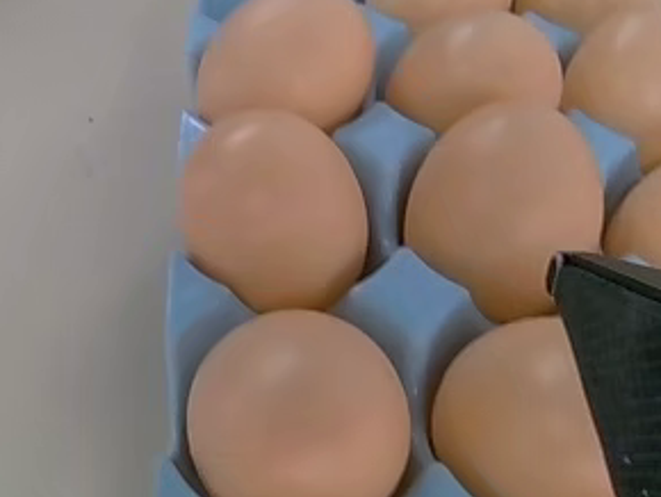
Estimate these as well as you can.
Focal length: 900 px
1. Which has the larger distance to the camera, the carton at 402,295 or the spot at pixel 53,94? Use a full sentence.
Of the carton at 402,295 and the spot at pixel 53,94, the more distant from the viewpoint is the spot at pixel 53,94.
2. Work out how far the spot at pixel 582,39 is from the carton at 402,295. Measure in centimeters. Use a full sentence.
Taking depth into account, the spot at pixel 582,39 and the carton at 402,295 are 10.9 centimeters apart.
3. Estimate the true distance between the spot at pixel 627,23 and the spot at pixel 188,368. Measure in centimeters. Use a full sentence.
The distance separating the spot at pixel 627,23 and the spot at pixel 188,368 is roughly 14.0 centimeters.
4. Camera distance of the spot at pixel 443,356? Measure in centimeters. Use a full sentence.
The distance between the lens and the spot at pixel 443,356 is 17.4 centimeters.
5. distance the spot at pixel 329,188 and the spot at pixel 53,94
Measure in centimeters. Use a full sentence.
The real-world distance between the spot at pixel 329,188 and the spot at pixel 53,94 is approximately 11.9 centimeters.
6. Give me the depth of the spot at pixel 627,23. Measure in centimeters. Use a full sentence.
The camera is separated from the spot at pixel 627,23 by 23.1 centimeters.
7. If I'm looking through this camera, how far away is the spot at pixel 582,39? Measure in centimeters. Use a full sentence.
The camera is separated from the spot at pixel 582,39 by 24.7 centimeters.
8. quick q: the spot at pixel 329,188 under 50 centimeters from the cam? (Y/N)
Y.
